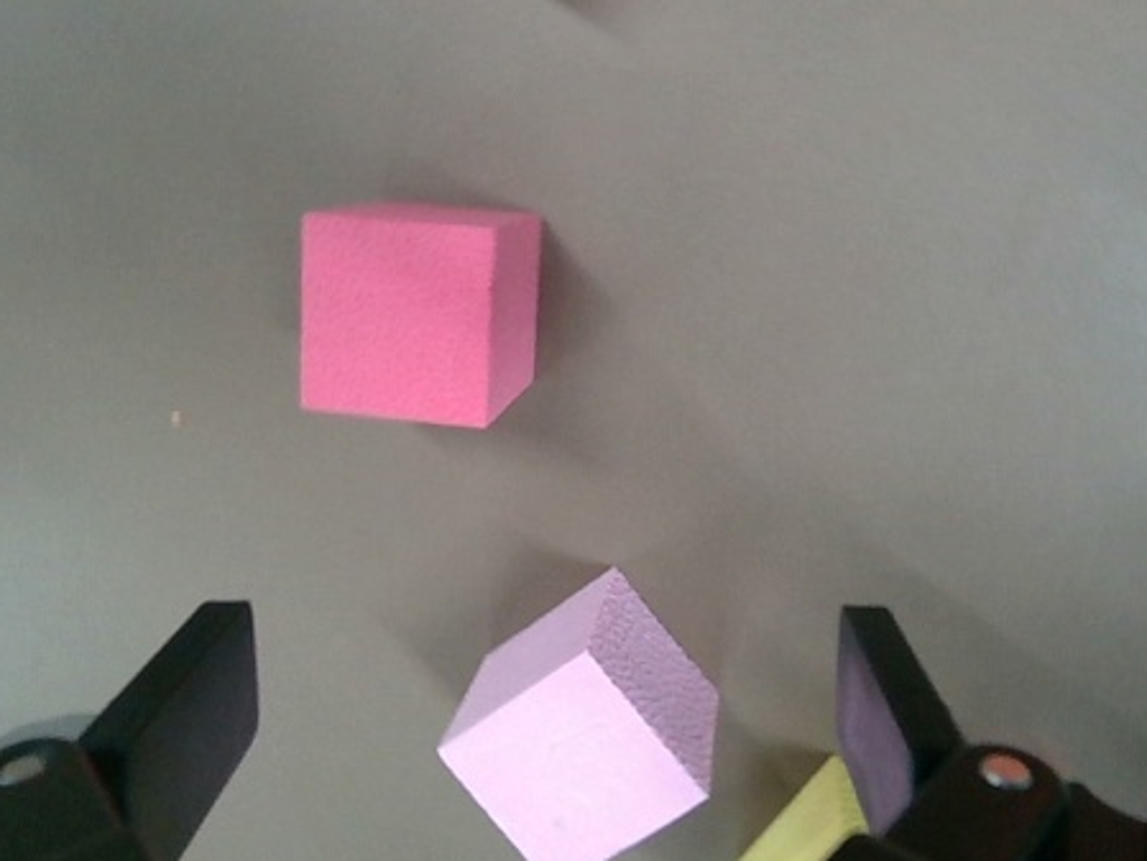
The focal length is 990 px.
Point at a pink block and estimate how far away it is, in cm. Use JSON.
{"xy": [581, 726], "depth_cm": 30.1}
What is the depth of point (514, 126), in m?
0.337
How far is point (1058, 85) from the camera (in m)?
0.307
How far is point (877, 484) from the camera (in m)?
0.335
